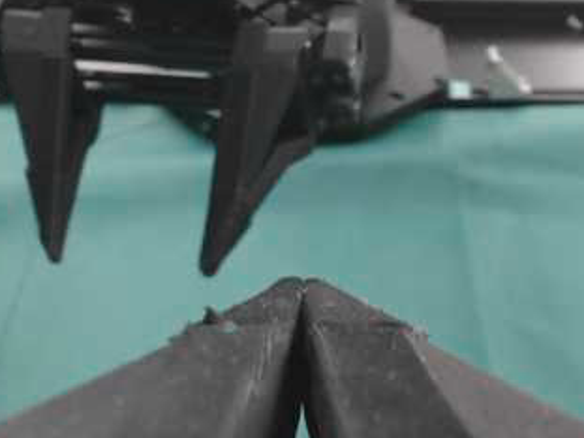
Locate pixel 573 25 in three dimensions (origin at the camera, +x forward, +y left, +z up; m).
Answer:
(0.822, -0.192, 0.132)

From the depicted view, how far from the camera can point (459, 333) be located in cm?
55.7

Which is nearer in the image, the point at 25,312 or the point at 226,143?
the point at 226,143

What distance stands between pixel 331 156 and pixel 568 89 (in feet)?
0.558

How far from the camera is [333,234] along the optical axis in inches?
24.50

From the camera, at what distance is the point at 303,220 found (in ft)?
2.074

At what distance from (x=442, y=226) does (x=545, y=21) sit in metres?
0.258

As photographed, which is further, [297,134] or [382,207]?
[382,207]

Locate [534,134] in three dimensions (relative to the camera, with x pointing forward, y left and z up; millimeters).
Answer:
(694, -140, 49)

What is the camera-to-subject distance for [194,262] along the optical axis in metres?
0.610

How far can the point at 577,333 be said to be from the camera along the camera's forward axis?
56.1 centimetres

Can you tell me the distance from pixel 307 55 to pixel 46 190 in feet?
0.295

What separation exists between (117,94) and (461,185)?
12.11 inches

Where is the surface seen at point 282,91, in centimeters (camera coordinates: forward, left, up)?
(36.0, 0.3, 3.8)

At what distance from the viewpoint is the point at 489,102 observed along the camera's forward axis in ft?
2.381

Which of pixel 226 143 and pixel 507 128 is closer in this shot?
pixel 226 143

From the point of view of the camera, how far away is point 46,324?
56.9 centimetres

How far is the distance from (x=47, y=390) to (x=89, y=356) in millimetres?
27

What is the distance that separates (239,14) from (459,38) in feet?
1.472

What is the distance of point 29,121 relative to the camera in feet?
1.197

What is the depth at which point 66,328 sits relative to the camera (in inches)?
22.32
